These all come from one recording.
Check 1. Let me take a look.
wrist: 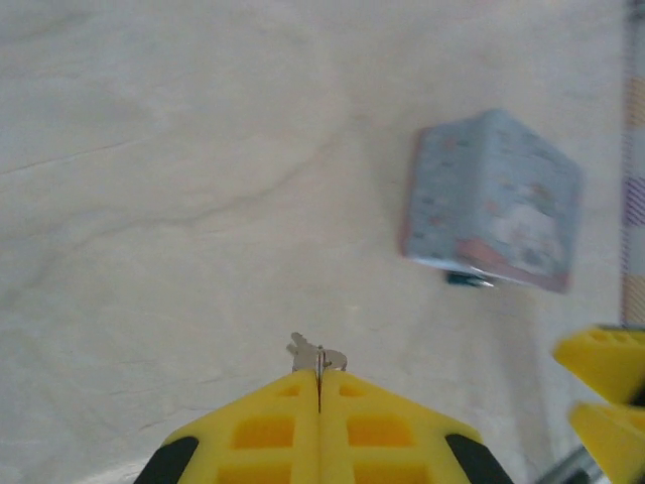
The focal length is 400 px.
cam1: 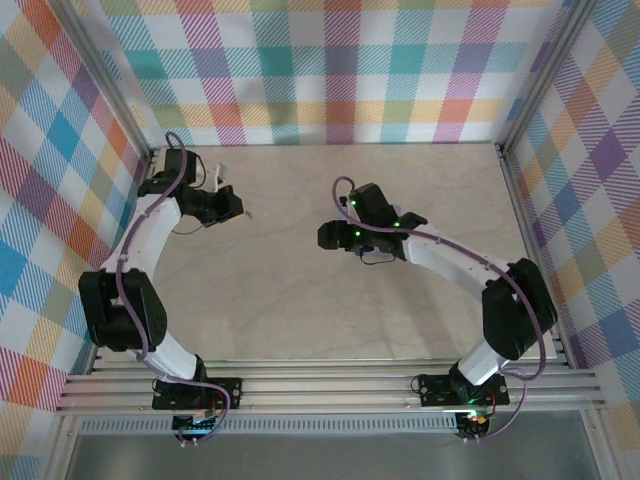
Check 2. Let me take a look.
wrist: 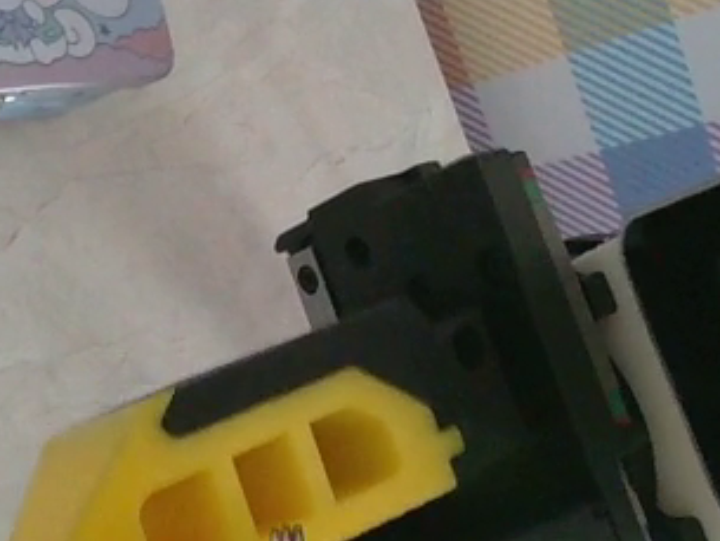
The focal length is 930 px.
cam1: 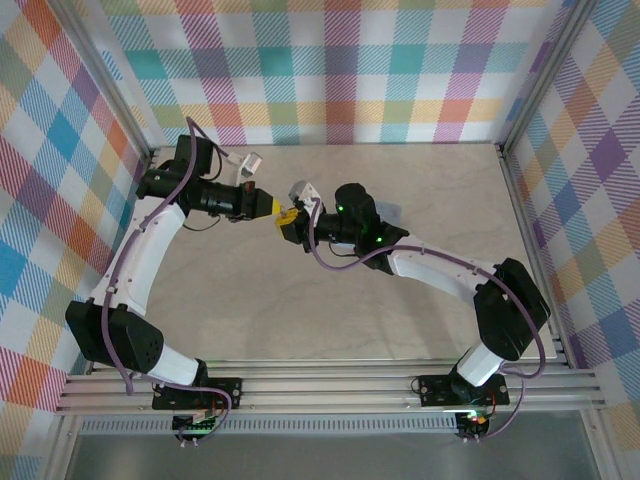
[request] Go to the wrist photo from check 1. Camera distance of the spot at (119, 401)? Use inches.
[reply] 9.0 inches.
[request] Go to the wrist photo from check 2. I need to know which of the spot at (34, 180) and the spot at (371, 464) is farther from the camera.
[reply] The spot at (34, 180).
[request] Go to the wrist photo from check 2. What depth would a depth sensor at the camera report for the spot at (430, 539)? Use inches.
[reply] 5.5 inches.
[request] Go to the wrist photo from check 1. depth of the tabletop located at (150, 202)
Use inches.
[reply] 9.2 inches.
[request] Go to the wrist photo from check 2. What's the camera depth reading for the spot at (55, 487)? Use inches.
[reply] 4.6 inches.
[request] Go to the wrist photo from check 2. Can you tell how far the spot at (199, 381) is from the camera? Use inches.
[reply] 4.5 inches.
